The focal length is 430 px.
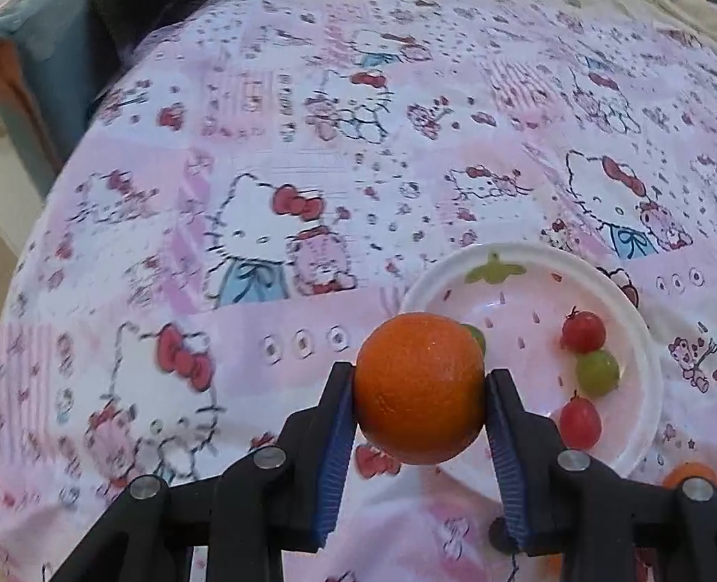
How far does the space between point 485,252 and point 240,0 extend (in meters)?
0.524

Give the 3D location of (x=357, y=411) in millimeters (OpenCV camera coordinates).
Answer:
(-1, 32, 111)

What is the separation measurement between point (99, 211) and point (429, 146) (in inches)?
12.08

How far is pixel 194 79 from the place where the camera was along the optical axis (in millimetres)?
382

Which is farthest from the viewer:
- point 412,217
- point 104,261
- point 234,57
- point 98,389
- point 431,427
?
point 234,57

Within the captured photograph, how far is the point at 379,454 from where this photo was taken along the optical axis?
0.791 ft

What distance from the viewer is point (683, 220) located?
1.071 ft

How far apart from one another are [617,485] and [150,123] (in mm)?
417

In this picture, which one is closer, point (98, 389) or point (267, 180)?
point (98, 389)

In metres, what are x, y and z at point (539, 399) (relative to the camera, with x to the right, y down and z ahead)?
(0.123, 0.077, 0.268)

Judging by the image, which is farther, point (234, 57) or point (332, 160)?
point (234, 57)

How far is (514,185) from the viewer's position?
362mm

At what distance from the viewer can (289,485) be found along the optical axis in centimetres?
7.6

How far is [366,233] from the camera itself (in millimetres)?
325

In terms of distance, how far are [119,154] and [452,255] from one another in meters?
0.296

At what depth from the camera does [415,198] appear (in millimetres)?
348

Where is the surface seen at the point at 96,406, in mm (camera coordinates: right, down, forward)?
(-175, 76, 235)

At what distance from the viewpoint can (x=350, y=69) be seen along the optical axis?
0.461m

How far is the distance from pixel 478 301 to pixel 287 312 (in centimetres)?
13.8

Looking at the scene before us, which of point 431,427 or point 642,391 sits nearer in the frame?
point 431,427

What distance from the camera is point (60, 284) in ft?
0.859

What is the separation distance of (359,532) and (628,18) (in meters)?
1.058

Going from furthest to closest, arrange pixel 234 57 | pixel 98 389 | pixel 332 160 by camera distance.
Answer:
pixel 234 57, pixel 332 160, pixel 98 389
